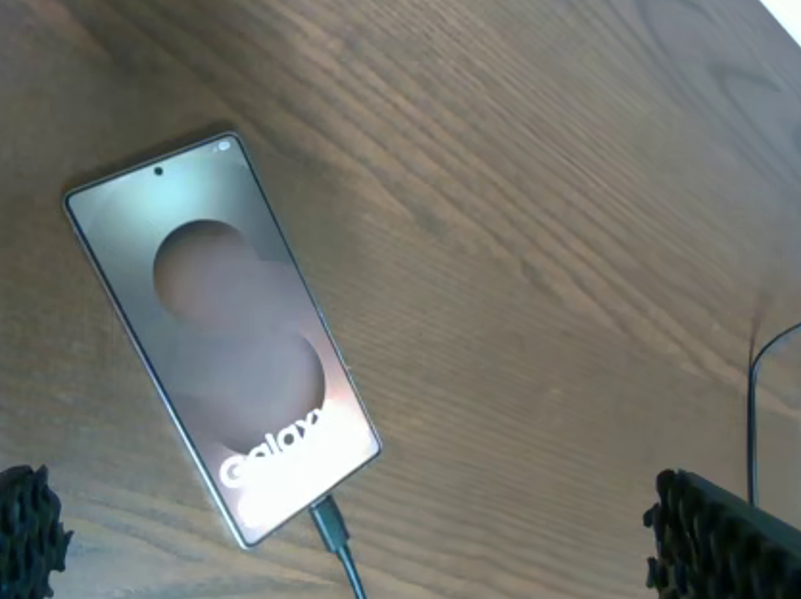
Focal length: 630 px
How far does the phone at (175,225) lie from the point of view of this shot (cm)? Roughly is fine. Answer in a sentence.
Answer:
Relative to the camera, the phone at (175,225) sits at a depth of 25 cm.
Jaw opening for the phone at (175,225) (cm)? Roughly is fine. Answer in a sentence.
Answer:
A gripper closing on the phone at (175,225) needs an opening of about 8 cm.
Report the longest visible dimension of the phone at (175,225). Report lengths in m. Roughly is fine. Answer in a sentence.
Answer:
The longest visible dimension of the phone at (175,225) is 0.16 m.
